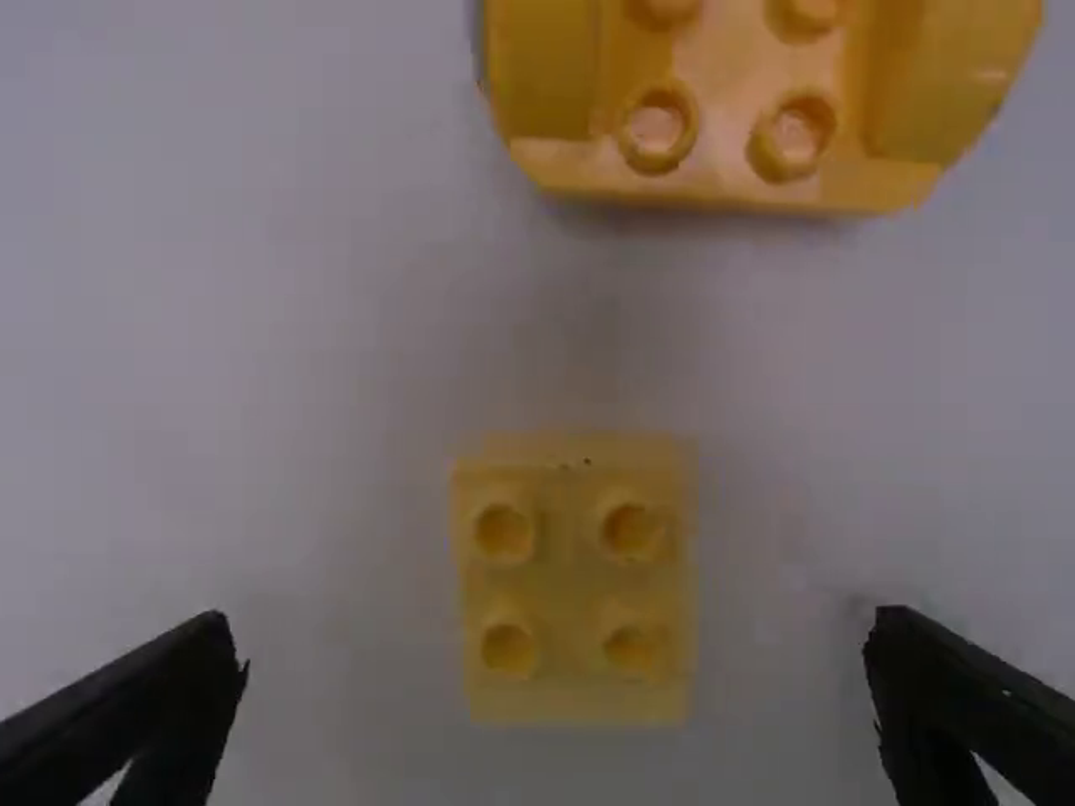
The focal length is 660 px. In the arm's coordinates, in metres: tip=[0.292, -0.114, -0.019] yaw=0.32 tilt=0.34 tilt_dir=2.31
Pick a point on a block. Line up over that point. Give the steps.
Block: at (571, 580)
Where the gripper would land: (555, 647)
Gap right in the picture ≈ 0.003 m
Gap up in the picture ≈ 0.011 m
Picture right, in the arm's axes = (cos(yaw), sin(yaw)) = (cos(0.32), sin(0.32)) = (0.949, 0.315)
Picture up, in the arm's axes = (-sin(yaw), cos(yaw)) = (-0.315, 0.949)
Move = gap right * picture right + gap up * picture up = 0.003 * (0.949, 0.315) + 0.011 * (-0.315, 0.949) = (-0.001, 0.011) m
Goal = tip + move = (0.292, -0.114) + (-0.001, 0.011) = (0.291, -0.103) m
Length of the move = sqrt((-0.001)^2 + 0.011^2) = 0.011 m
Lined up to begin with (within 0.02 m)? 0.011 < 0.02, so yes
